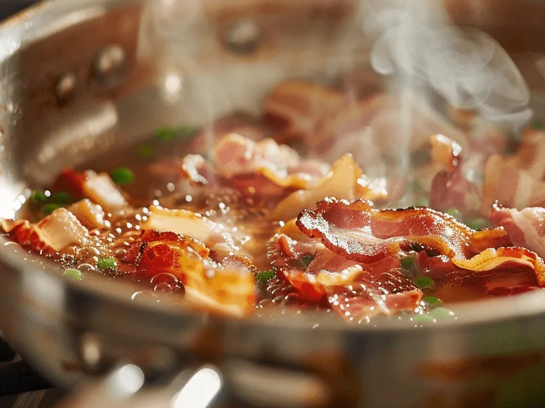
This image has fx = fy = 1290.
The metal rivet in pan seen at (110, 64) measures 1.3 centimetres across.
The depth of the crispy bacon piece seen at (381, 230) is 42.5 centimetres.
